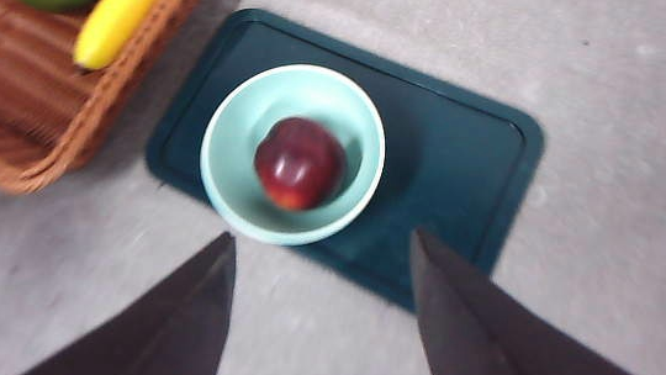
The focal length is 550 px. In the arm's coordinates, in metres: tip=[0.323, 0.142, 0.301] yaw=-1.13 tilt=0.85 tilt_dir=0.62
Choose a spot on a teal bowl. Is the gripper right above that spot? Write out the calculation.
Teal bowl: at (317, 93)
Spot straight below the gripper: (397, 343)
Error right in the image ≈ -0.046 m
Error up in the image ≈ 0.162 m
Image right, in the arm's axes = (cos(yaw), sin(yaw)) = (cos(-1.13), sin(-1.13)) = (0.427, -0.904)
Image up, in the arm's axes = (-sin(yaw), cos(yaw)) = (0.904, 0.427)
Move = error right × image right + error up × image up = -0.046 × (0.427, -0.904) + 0.162 × (0.904, 0.427) = (0.127, 0.111) m
Goal = tip + move = (0.323, 0.142) + (0.127, 0.111) = (0.450, 0.253) m
Distance to move = √(0.127² + 0.111²) = 0.169 m
Lined up (within 0.02 m)? 0.169 ≥ 0.02, so no
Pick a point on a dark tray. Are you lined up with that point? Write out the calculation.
Dark tray: at (463, 153)
Spot straight below the gripper: (397, 343)
Error right in the image ≈ 0.054 m
Error up in the image ≈ 0.125 m
Image right, in the arm's axes = (cos(yaw), sin(yaw)) = (cos(-1.13), sin(-1.13)) = (0.427, -0.904)
Image up, in the arm's axes = (-sin(yaw), cos(yaw)) = (0.904, 0.427)
Move = error right × image right + error up × image up = 0.054 × (0.427, -0.904) + 0.125 × (0.904, 0.427) = (0.136, 0.005) m
Goal = tip + move = (0.323, 0.142) + (0.136, 0.005) = (0.459, 0.147) m
Distance to move = √(0.136² + 0.005²) = 0.136 m
Lined up (within 0.02 m)? 0.136 ≥ 0.02, so no
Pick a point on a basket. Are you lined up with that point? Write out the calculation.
Basket: at (8, 105)
Spot straight below the gripper: (397, 343)
Error right in the image ≈ -0.306 m
Error up in the image ≈ 0.178 m
Image right, in the arm's axes = (cos(yaw), sin(yaw)) = (cos(-1.13), sin(-1.13)) = (0.427, -0.904)
Image up, in the arm's axes = (-sin(yaw), cos(yaw)) = (0.904, 0.427)
Move = error right × image right + error up × image up = -0.306 × (0.427, -0.904) + 0.178 × (0.904, 0.427) = (0.030, 0.353) m
Goal = tip + move = (0.323, 0.142) + (0.030, 0.353) = (0.353, 0.495) m
Distance to move = √(0.030² + 0.353²) = 0.354 m
Lined up (within 0.02 m)? 0.354 ≥ 0.02, so no
